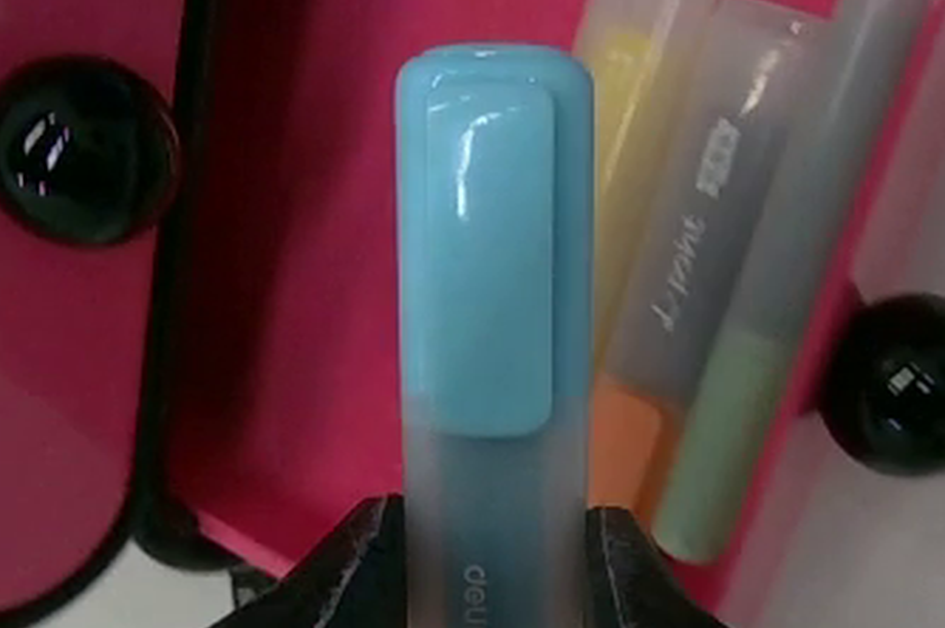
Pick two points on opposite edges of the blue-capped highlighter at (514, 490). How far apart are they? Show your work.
Physical size ~ 2.3 cm
Opposite edges: (406, 490), (584, 490)
Size in the image = 584 - 406 = 178 px
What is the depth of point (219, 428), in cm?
25.7
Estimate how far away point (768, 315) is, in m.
0.176
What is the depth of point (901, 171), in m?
0.173
